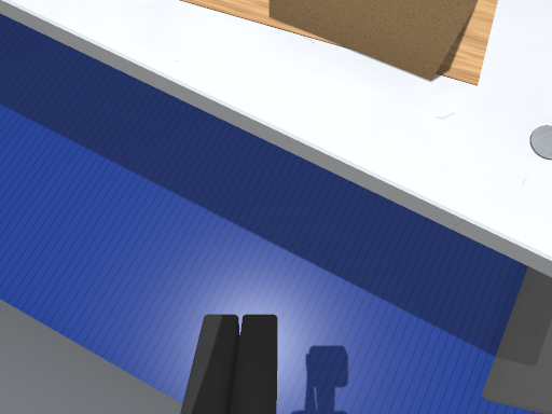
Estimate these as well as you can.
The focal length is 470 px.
The coin at (x=542, y=141) is how far from the camera? (Unit: centimeters) A rough figure will do.
Answer: The z-distance from the camera to the coin at (x=542, y=141) is 32 centimetres.
How far is the spot at (x=257, y=249) from me, looking through this camera? (Unit: centimeters) A rough figure will do.
Answer: The spot at (x=257, y=249) sits 109 centimetres from the camera.
In terms of distance to the camera, which is greater: the spot at (x=234, y=72) or the spot at (x=463, y=331)?
Answer: Of the spot at (x=234, y=72) and the spot at (x=463, y=331), the one farther from the camera is the spot at (x=463, y=331).
Which one is more in the foreground, the spot at (x=246, y=156) or the spot at (x=494, y=35)?
Answer: Comparing how far the spot at (x=246, y=156) and the spot at (x=494, y=35) are from the camera, the nearer is the spot at (x=494, y=35).
Less than 160 centimetres between the lens and the spot at (x=36, y=171)? Return a boolean.
Answer: True
Give the depth of the spot at (x=74, y=250) relative to the camera. (Unit: centimeters) A rough figure will do.
Answer: Along the camera's viewing axis, the spot at (x=74, y=250) is 109 centimetres out.
